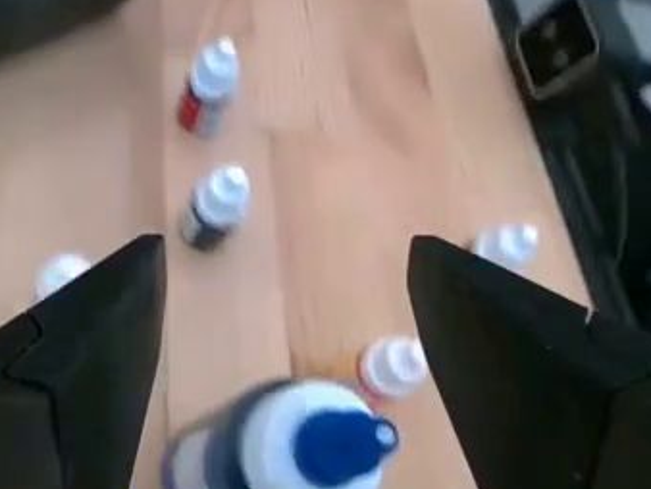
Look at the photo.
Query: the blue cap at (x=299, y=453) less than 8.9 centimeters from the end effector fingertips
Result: yes
